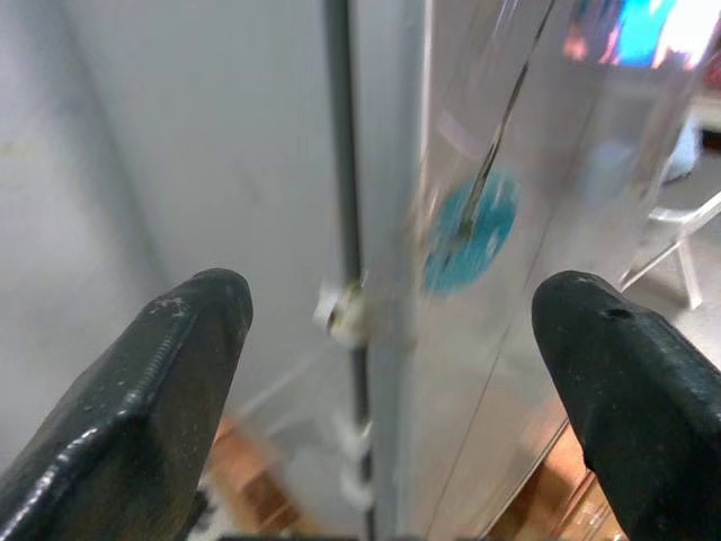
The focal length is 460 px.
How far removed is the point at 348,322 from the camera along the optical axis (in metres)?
0.264

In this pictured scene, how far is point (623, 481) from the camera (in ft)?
0.234

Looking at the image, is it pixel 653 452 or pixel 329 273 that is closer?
pixel 653 452

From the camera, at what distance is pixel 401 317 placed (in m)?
0.237

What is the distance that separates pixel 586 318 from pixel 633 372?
0.015 m

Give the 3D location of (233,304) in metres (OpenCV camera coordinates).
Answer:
(-0.025, 0.006, 0.090)

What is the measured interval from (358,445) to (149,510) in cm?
31.5

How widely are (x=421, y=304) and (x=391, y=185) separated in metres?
0.073

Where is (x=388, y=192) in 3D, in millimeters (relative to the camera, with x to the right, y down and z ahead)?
(11, -34, 196)

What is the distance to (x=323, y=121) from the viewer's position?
0.202 metres

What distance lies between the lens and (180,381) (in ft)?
0.218

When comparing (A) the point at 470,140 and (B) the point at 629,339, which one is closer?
(B) the point at 629,339

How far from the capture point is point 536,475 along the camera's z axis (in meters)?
0.750

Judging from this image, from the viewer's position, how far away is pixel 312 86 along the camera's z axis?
0.197m

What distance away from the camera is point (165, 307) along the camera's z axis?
74mm

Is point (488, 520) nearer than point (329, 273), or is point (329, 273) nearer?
point (329, 273)

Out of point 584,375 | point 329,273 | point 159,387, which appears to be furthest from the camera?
point 329,273

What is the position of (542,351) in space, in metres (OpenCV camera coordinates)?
(0.040, 0.018, 0.101)

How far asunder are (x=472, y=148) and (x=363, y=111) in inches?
2.24

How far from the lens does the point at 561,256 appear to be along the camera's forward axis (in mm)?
361

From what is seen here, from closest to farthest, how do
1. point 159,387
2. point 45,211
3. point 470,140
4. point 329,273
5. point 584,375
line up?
point 159,387
point 584,375
point 470,140
point 329,273
point 45,211

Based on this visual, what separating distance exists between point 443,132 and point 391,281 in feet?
0.241

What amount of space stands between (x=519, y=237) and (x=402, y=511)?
0.241 metres
